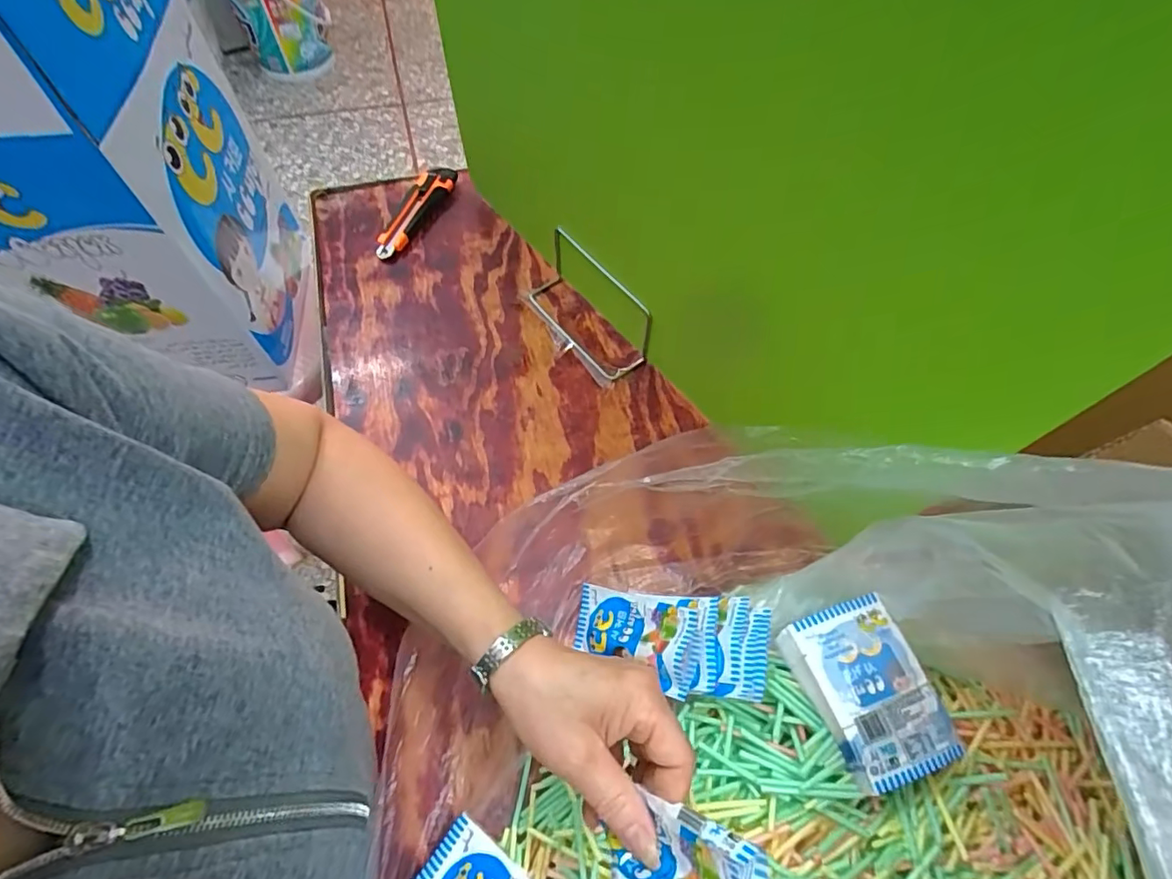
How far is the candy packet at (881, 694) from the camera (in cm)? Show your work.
Edges: (822, 609), (922, 778)
Real size ≈ 13.0 cm
Size in pixels = √((922 - 822)² + (778 - 609)²) = 196 px
Focal length ≈ 550 px
Distance = focal length × real size / size in pixels = 550 × 13.0 / 196 = 36.5 cm
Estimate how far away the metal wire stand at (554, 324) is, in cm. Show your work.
Edges: (556, 227), (609, 386)
Real size ≈ 17.4 cm
Size in pixels = √((609 - 556)² + (386 - 227)²) = 168 px
Distance = focal length × real size / size in pixels = 550 × 17.4 / 168 = 57.0 cm
